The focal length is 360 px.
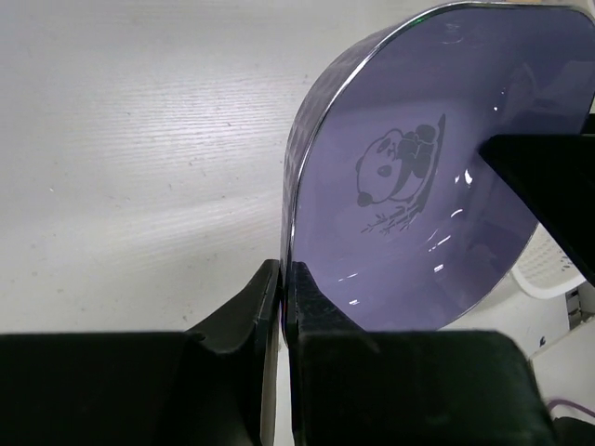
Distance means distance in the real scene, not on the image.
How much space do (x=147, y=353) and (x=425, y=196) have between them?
0.488 feet

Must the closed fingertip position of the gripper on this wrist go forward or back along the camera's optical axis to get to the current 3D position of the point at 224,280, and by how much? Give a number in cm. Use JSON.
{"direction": "forward", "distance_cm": 16.6}

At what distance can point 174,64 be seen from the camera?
0.971 ft

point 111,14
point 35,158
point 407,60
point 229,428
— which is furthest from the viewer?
point 111,14

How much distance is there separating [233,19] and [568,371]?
0.660m

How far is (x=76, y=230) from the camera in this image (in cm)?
26.5

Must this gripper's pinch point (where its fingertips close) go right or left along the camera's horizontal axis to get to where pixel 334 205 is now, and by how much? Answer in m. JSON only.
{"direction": "right", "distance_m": 0.019}

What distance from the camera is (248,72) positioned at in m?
0.325

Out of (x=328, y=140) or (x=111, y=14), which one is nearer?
(x=328, y=140)

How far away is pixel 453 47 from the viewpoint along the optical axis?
0.130 meters

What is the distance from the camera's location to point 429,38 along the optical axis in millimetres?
125

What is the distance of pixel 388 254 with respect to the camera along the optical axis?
6.50 inches

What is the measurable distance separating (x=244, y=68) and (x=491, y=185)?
0.792 ft

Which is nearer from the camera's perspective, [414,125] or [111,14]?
[414,125]

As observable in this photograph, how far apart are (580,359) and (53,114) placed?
747 millimetres

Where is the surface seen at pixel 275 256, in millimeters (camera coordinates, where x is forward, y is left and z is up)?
(337, 23, -26)

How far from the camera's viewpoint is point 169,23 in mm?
295

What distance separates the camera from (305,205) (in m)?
0.136

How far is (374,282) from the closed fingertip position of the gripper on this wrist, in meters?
0.045

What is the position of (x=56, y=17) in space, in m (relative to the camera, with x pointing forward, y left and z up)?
(0.260, 0.176, 0.152)

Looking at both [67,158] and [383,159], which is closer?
[383,159]

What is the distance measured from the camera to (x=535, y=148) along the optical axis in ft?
0.518

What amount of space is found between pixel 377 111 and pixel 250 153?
20.6cm

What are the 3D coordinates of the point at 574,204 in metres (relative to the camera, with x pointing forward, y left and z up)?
(0.152, -0.116, 0.010)

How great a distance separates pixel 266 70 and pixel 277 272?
26.2 cm

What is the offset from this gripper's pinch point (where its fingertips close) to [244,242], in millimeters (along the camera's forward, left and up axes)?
(174, 44, 4)

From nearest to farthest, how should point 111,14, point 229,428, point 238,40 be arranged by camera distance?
point 229,428
point 111,14
point 238,40
